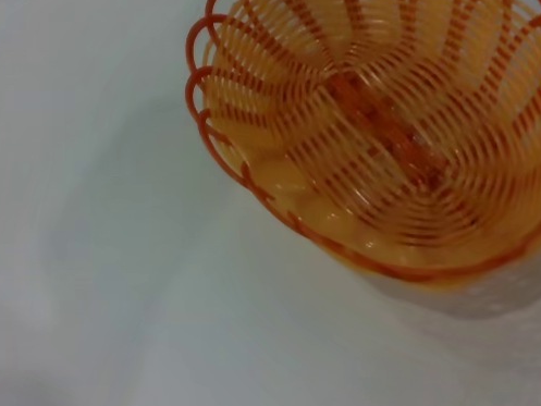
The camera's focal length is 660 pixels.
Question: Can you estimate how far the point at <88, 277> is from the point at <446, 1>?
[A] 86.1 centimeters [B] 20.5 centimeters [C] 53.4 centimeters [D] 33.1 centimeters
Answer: [B] 20.5 centimeters

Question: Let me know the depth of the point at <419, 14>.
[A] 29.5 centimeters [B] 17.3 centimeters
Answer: [A] 29.5 centimeters

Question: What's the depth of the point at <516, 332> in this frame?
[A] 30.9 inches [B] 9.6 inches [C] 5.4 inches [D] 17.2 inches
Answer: [B] 9.6 inches

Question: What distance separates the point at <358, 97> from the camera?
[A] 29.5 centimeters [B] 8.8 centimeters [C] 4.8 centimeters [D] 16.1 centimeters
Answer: [A] 29.5 centimeters

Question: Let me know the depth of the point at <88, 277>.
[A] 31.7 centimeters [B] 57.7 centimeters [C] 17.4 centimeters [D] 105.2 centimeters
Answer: [A] 31.7 centimeters

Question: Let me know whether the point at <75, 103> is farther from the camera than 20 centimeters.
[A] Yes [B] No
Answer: [A] Yes

